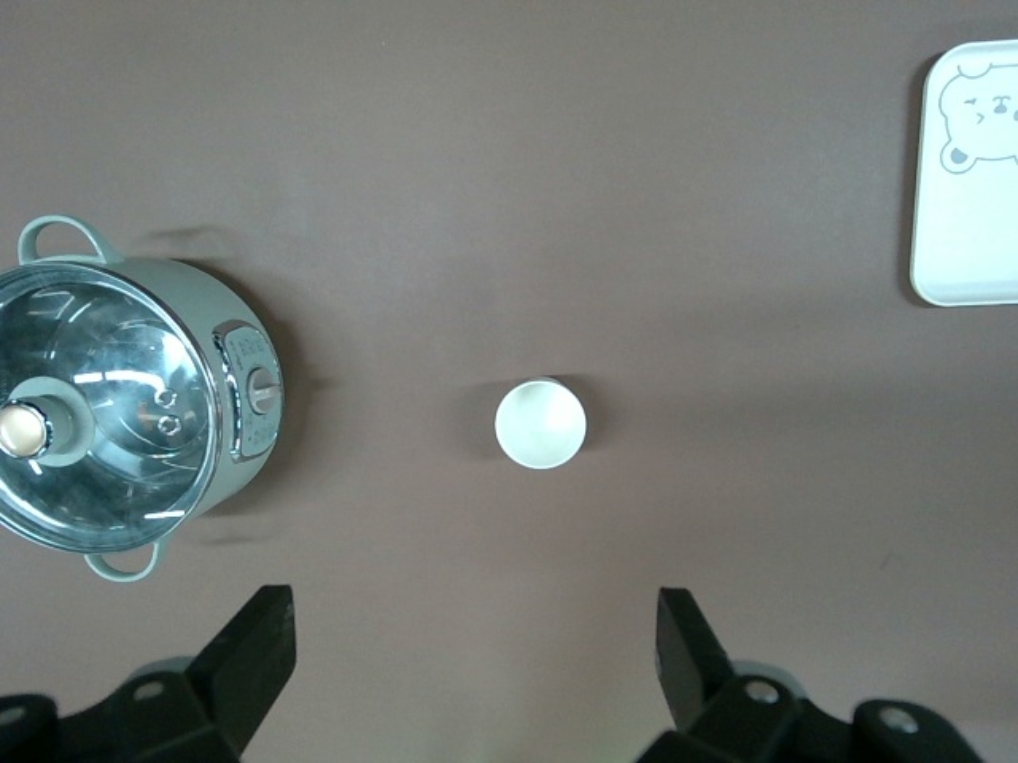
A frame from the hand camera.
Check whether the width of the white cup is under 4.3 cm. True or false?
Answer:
False
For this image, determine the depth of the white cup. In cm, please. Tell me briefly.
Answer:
Close to 56.2 cm.
